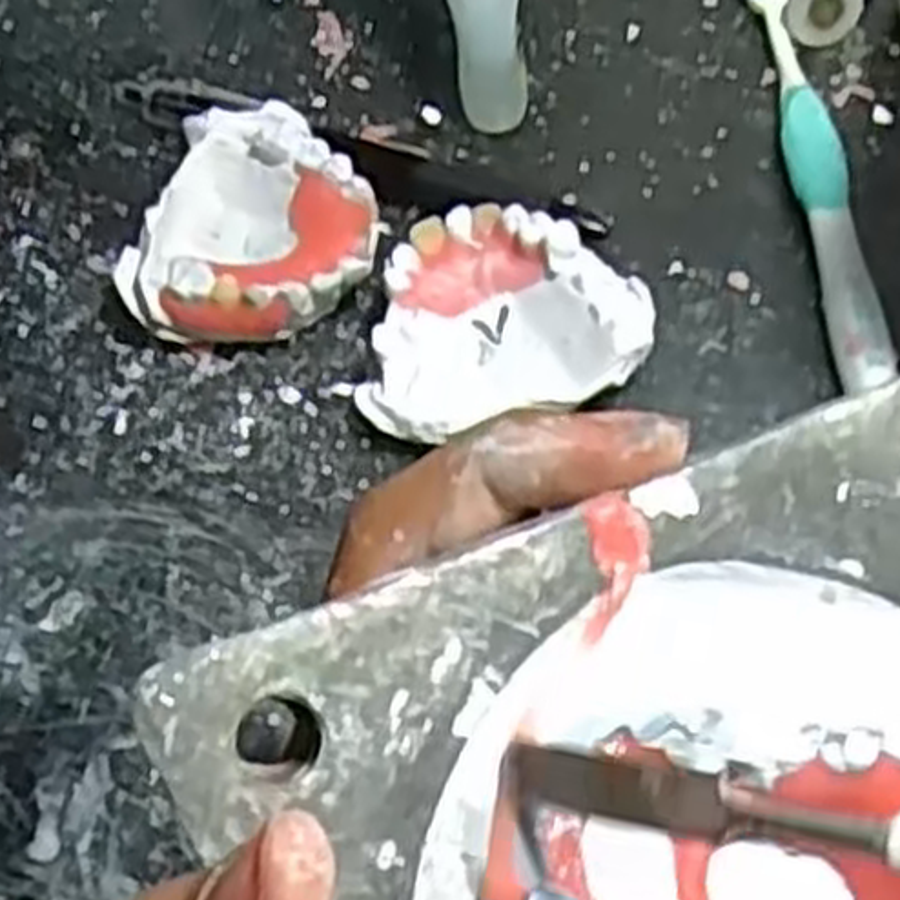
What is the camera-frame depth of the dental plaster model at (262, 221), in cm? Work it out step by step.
Edge pixels: (120, 254), (376, 253)
Physical span across the view ≈ 6.3 cm
Span in pixels = sqrt((376 - 120)^2 + (254 - 253)^2) = 256 px
Focal length ≈ 1430 px
Depth = focal length * physical span / span in pixels = 1430 * 6.3 / 256 = 35.2 cm
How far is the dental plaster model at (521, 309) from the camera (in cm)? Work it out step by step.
Edge pixels: (371, 330), (655, 330)
Physical span across the view ≈ 6.6 cm
Span in pixels = 655 - 371 = 284 px
Depth = focal length * physical span / span in pixels = 1430 * 6.6 / 284 = 33.2 cm
